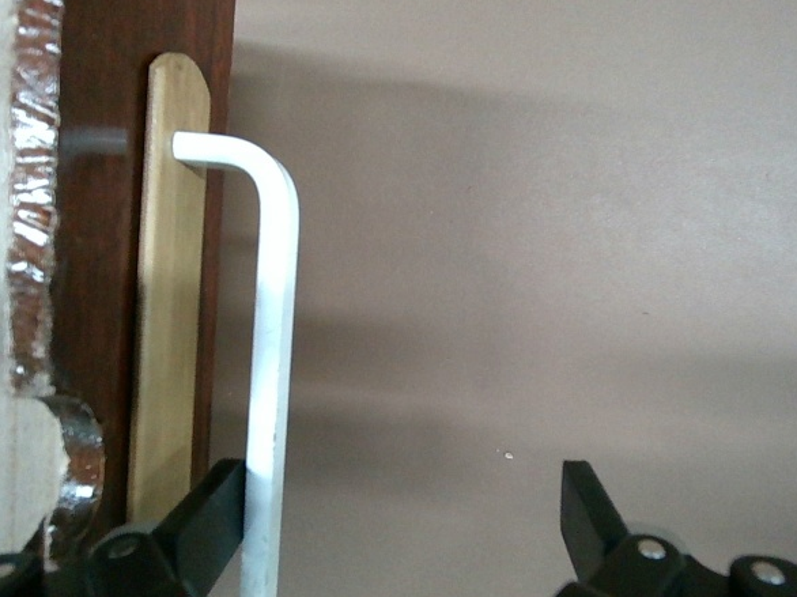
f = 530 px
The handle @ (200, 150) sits 11 centimeters from the gripper's fingertips.
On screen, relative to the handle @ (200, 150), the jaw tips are lower.
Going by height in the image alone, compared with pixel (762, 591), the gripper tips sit higher.
